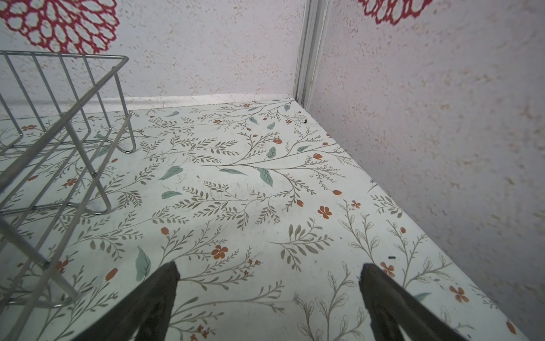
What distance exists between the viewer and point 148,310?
0.073 meters

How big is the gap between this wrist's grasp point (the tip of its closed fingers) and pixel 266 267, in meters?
0.095

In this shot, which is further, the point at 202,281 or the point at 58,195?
the point at 58,195

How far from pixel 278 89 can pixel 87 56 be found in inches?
14.90

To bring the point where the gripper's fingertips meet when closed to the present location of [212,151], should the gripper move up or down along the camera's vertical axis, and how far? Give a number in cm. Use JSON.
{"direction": "up", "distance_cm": 7.2}

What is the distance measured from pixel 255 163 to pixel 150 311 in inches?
8.80

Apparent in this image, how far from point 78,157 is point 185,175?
0.160 metres

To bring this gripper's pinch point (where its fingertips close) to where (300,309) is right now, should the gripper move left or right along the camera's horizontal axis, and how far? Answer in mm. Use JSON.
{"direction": "right", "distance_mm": 26}

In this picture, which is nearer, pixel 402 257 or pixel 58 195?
pixel 402 257

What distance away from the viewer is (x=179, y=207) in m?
0.223

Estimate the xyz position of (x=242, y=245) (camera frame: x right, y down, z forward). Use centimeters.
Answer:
(-2.8, 7.6, 19.5)

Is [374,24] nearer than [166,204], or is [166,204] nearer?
[166,204]

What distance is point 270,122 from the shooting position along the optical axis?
1.267 ft

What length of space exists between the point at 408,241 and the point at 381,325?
0.172 m

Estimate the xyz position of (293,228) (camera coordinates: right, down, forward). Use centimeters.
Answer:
(2.6, 6.6, 21.3)

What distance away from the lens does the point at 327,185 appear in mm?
267

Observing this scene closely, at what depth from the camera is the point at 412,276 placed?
0.185m

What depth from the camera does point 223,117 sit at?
0.385 meters

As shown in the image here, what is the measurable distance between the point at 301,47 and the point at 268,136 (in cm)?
25.9

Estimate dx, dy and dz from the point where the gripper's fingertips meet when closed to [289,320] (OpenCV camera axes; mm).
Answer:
(16, 65, 58)

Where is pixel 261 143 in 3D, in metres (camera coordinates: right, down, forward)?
(-0.015, -0.037, 0.331)

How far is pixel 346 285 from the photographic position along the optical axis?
0.573ft

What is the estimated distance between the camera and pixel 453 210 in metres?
0.243

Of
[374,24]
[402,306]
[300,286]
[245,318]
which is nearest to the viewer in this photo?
[402,306]

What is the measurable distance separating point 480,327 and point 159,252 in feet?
0.945

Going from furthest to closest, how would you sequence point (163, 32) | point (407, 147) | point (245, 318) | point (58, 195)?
point (163, 32) → point (407, 147) → point (58, 195) → point (245, 318)

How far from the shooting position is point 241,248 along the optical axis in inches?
7.60
